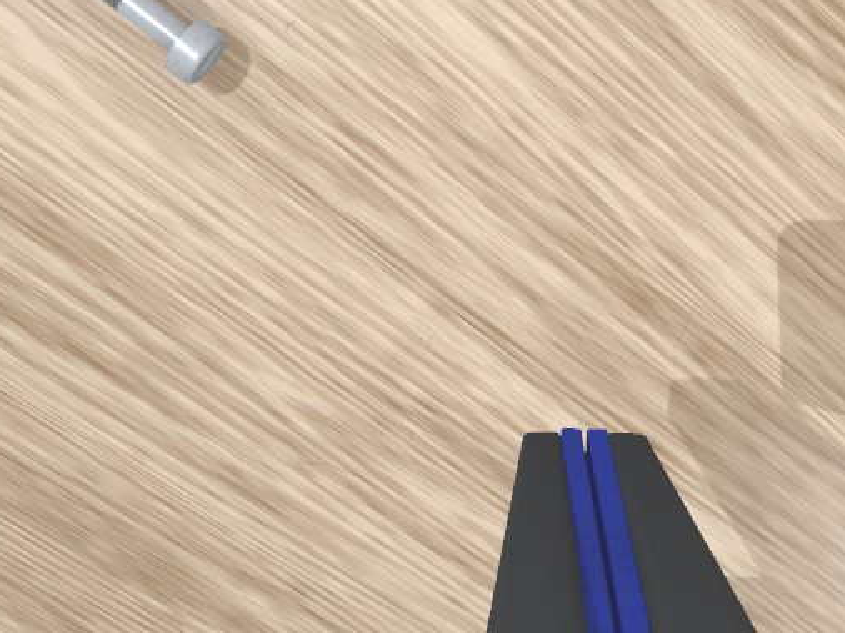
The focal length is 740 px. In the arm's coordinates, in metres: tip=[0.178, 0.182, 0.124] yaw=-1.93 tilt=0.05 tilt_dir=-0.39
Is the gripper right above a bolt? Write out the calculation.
Bolt: at (135, 4)
Where the gripper would land: (544, 251)
Error right in the image ≈ -0.075 m
Error up in the image ≈ 0.049 m
Image right, in the arm's axes = (cos(yaw), sin(yaw)) = (cos(-1.93), sin(-1.93)) = (-0.352, -0.936)
Image up, in the arm's axes = (-sin(yaw), cos(yaw)) = (0.936, -0.352)
Move = error right × image right + error up × image up = -0.075 × (-0.352, -0.936) + 0.049 × (0.936, -0.352) = (0.072, 0.053) m
Goal = tip + move = (0.178, 0.182) + (0.072, 0.053) = (0.250, 0.235) m
Distance to move = √(0.072² + 0.053²) = 0.089 m
Lined up (within 0.02 m)? 0.089 ≥ 0.02, so no
